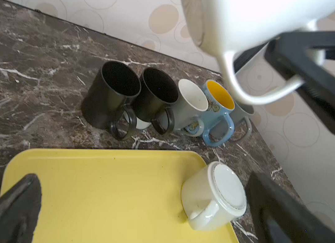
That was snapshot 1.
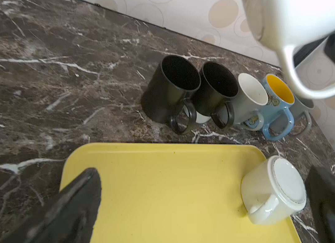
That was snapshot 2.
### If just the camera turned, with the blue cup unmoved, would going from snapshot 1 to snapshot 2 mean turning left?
yes

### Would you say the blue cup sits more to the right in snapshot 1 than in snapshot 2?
no

